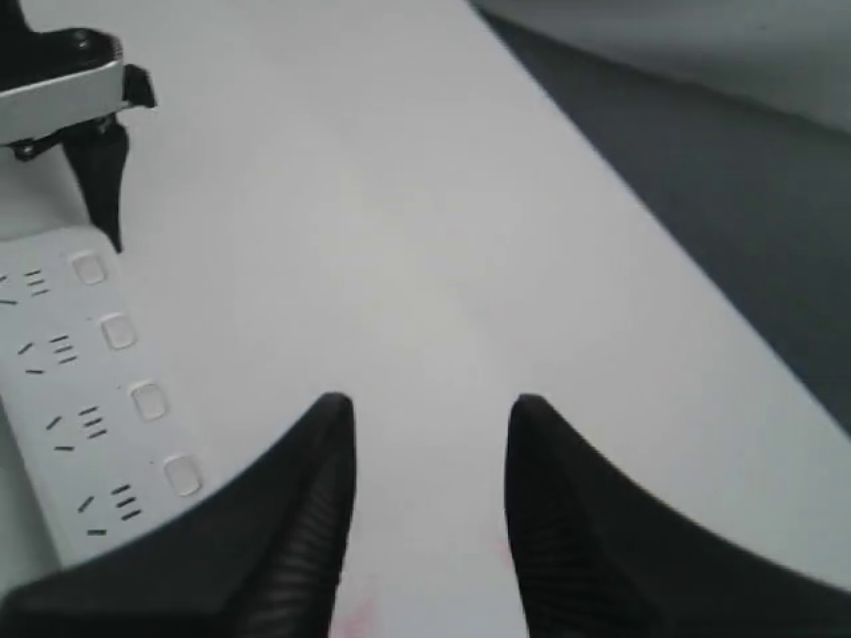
### Seen through the back of a slide of this image, which side holds the power strip at (101, 428), right or left?
Right.

### Which side of the image is free of the power strip at (101, 428), left or right?
Right.

### Would pulling the switch at (149, 399) to the left bring it closer to the centre of the photo?
No.

